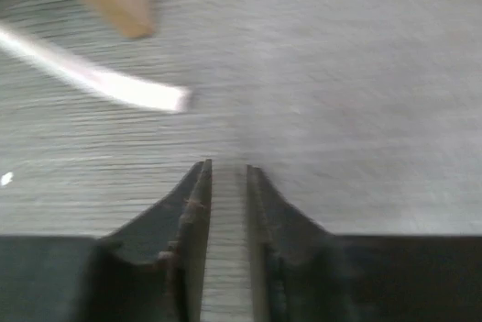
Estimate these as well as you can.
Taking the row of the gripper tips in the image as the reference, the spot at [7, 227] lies below it.
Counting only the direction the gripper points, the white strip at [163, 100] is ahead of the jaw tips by 4 cm.
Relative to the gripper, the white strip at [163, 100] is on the left.
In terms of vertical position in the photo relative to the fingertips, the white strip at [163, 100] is further up.
